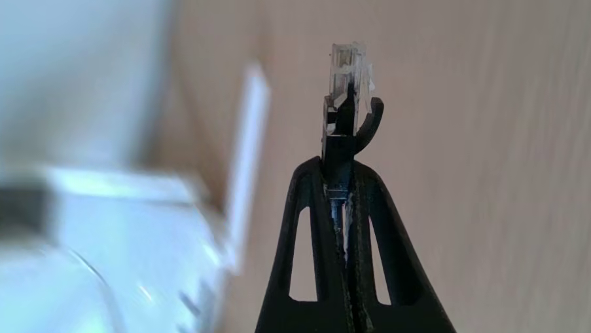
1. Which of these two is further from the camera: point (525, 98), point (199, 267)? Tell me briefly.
It's point (199, 267).
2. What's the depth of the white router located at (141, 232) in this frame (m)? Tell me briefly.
The depth is 0.434 metres.
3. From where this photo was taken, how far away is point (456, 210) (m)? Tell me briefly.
0.322 metres or so.
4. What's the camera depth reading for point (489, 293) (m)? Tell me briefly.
About 0.309 metres.
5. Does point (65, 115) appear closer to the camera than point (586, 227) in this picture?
no
